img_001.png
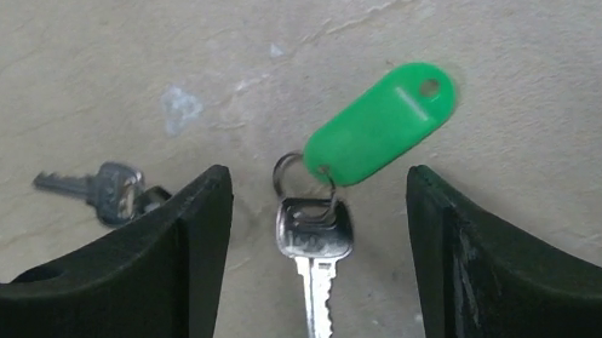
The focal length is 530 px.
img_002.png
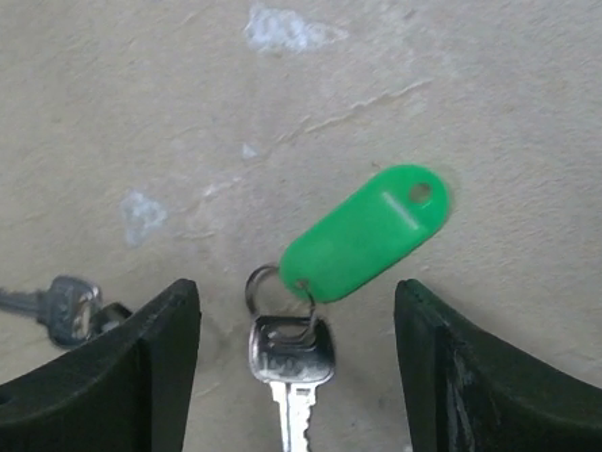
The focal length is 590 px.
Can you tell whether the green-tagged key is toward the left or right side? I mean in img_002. Right.
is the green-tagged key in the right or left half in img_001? Right.
